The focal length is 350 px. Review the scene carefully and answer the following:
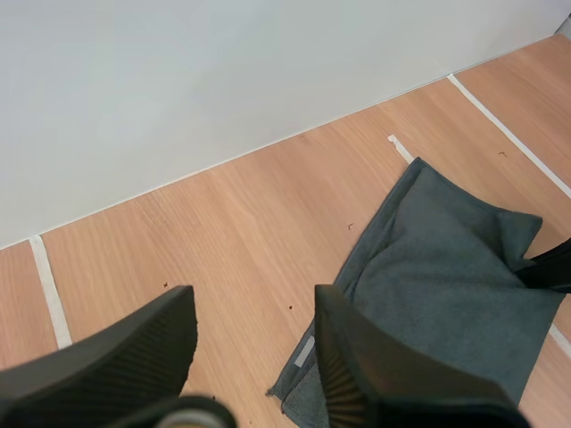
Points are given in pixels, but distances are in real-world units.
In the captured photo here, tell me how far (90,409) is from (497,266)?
17.04 inches

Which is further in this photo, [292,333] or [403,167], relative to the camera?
[403,167]

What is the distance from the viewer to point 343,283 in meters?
0.373

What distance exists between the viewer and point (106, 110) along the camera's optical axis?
0.956 ft

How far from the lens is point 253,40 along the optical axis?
1.006ft

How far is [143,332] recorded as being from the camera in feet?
0.273

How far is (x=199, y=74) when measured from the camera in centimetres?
30.9

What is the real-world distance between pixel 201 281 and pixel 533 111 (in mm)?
542

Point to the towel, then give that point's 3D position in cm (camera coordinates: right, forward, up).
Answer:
(447, 276), at (17.5, 38.8, -7.3)

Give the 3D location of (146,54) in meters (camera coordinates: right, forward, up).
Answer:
(-0.112, 0.267, 0.122)

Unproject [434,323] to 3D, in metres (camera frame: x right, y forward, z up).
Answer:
(0.150, 0.362, -0.117)

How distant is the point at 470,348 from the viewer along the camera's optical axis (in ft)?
1.162

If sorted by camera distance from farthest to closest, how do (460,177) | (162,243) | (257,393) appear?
(460,177), (162,243), (257,393)

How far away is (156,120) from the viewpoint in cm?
32.9

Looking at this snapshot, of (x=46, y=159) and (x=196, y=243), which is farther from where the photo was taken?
(x=196, y=243)

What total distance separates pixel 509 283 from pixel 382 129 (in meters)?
0.250

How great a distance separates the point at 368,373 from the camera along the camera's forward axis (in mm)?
61

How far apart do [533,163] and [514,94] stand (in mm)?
132
